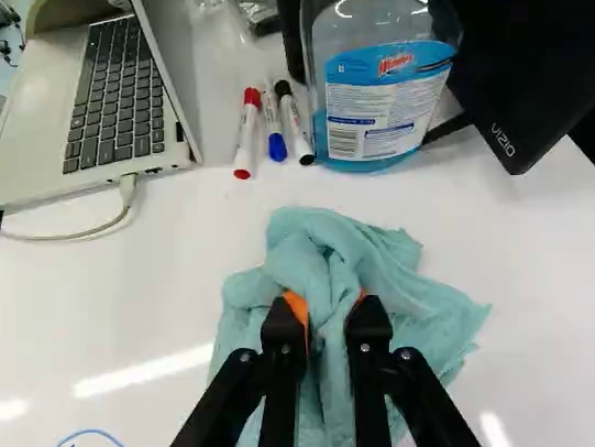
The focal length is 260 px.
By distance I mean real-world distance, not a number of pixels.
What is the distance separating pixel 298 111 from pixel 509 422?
1.106 ft

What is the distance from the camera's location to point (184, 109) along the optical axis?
24.2 cm

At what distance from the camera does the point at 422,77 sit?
185 millimetres

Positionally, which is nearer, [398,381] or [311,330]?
[398,381]

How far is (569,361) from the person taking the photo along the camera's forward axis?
16.8cm

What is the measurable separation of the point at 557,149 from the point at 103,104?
1.678 ft

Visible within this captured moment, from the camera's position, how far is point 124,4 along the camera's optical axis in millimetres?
420

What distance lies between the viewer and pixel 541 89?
0.16 meters

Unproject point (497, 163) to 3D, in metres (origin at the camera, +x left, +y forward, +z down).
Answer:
(-0.209, 0.258, -0.063)

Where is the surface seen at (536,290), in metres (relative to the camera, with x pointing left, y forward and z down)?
(-0.201, 0.196, 0.055)

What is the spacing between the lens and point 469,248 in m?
0.22

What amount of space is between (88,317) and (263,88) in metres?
0.29

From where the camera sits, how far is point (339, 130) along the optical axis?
0.22 meters

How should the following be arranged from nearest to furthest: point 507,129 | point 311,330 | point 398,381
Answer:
1. point 398,381
2. point 311,330
3. point 507,129

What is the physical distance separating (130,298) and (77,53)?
36.4 centimetres

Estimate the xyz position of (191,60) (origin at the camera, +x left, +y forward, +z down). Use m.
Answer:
(0.139, 0.385, -0.217)

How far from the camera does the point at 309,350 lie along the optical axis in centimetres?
12.7

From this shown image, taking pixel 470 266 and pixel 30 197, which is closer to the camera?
pixel 470 266

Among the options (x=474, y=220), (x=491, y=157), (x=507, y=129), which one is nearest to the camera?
(x=507, y=129)

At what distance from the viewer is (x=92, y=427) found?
0.625ft

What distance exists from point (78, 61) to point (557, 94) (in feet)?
1.71

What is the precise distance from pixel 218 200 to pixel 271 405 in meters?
0.21

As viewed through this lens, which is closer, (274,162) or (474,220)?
(474,220)
